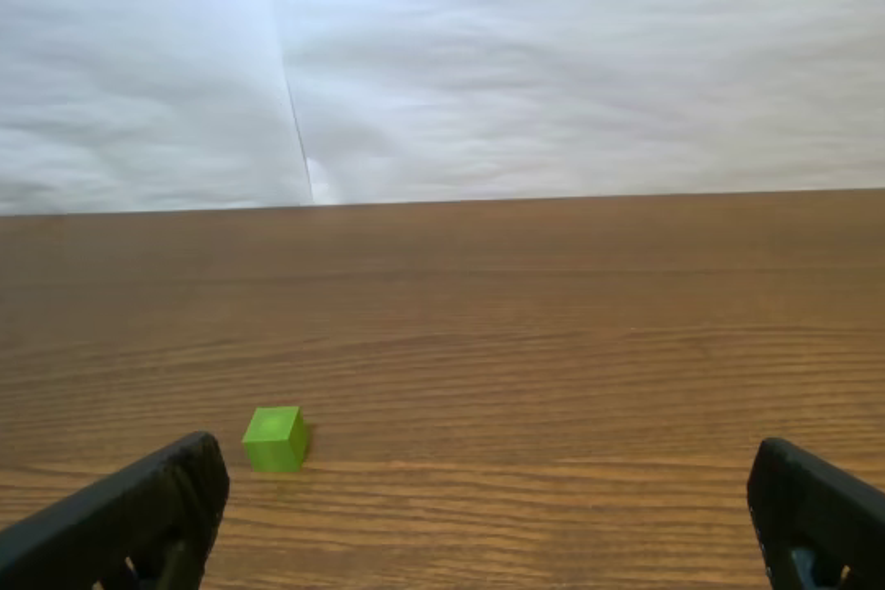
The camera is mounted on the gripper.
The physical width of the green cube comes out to 4 centimetres.
